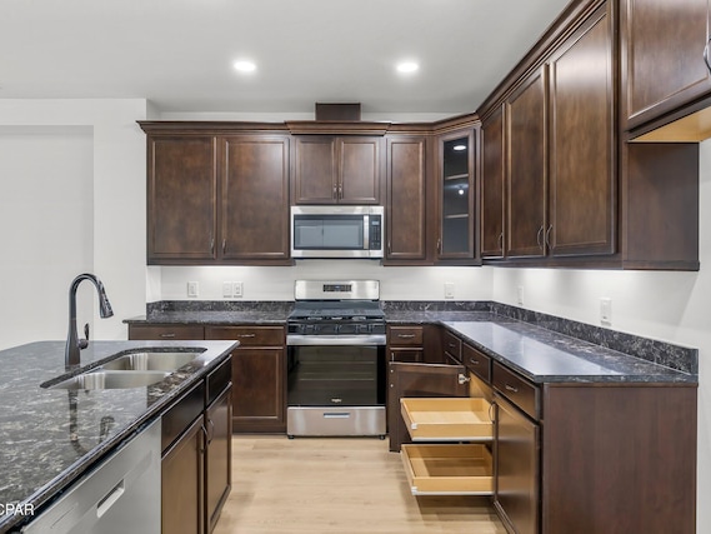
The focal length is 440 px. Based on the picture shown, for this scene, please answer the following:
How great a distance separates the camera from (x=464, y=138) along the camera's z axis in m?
3.53

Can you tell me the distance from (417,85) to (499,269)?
5.53 feet

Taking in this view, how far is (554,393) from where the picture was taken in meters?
1.72

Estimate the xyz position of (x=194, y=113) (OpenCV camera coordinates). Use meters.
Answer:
(-1.45, -1.39, 3.96)

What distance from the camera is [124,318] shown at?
3611 millimetres

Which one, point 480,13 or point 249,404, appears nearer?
point 480,13

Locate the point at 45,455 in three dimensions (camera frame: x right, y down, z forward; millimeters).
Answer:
(-682, 415, 956)

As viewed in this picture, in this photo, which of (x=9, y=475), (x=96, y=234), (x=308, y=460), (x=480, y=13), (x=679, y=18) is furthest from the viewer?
(x=96, y=234)

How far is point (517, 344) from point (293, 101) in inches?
103

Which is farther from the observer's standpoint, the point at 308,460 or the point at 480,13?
the point at 308,460

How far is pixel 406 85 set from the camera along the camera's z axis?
340 centimetres

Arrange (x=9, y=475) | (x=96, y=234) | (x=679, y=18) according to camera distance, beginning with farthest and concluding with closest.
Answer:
(x=96, y=234)
(x=679, y=18)
(x=9, y=475)

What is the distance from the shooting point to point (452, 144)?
359cm

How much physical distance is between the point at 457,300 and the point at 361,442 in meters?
1.50

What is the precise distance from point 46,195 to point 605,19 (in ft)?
14.0

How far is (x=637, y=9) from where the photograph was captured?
5.29 feet

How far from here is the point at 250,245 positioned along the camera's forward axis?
361 centimetres

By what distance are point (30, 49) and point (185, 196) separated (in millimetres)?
1338

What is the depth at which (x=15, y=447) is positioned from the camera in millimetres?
1000

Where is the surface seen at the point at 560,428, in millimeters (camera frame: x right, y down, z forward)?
(783, 617, 1717)

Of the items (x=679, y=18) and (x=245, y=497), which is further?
(x=245, y=497)

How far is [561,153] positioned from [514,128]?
69 centimetres

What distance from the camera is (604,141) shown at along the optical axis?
5.90 ft
